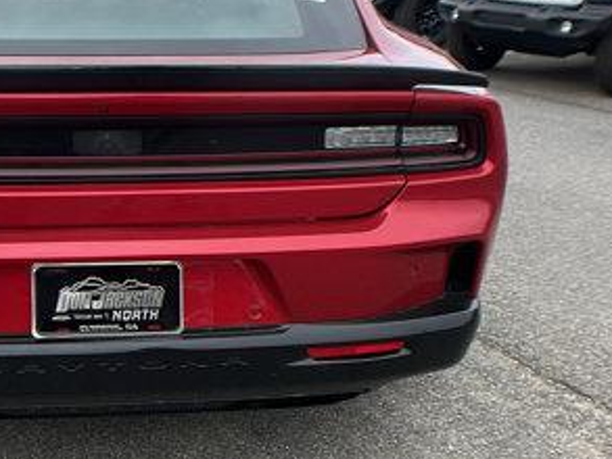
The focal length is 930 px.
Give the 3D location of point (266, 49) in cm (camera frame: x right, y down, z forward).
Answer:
(-10, -47, 241)

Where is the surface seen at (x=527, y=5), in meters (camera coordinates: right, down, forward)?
(2.01, -2.06, 8.73)

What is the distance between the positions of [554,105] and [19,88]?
727 cm

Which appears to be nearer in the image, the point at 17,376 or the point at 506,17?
the point at 17,376

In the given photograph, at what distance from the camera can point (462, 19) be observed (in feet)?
30.4

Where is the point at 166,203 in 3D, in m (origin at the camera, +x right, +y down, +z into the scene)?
(-0.31, -0.06, 2.07)

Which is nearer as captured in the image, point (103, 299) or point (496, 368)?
point (103, 299)

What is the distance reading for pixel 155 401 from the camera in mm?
2191

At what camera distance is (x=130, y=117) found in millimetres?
2026

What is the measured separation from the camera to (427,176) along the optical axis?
2280 mm

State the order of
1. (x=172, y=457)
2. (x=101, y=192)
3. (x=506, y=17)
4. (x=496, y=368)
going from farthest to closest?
(x=506, y=17)
(x=496, y=368)
(x=172, y=457)
(x=101, y=192)

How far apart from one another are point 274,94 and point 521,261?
2.66 metres

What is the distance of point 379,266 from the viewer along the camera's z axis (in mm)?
2227

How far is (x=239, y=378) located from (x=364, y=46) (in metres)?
0.95

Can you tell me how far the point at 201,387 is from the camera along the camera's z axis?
7.14ft

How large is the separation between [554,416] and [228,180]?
153cm

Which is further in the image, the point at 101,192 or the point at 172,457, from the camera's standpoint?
the point at 172,457

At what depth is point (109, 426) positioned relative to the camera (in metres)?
2.87

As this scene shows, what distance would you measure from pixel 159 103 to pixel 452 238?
2.57ft

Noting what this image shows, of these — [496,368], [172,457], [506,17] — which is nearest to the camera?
[172,457]

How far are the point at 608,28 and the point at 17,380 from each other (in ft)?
24.7

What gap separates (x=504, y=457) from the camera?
9.26 ft

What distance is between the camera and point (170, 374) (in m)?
2.15
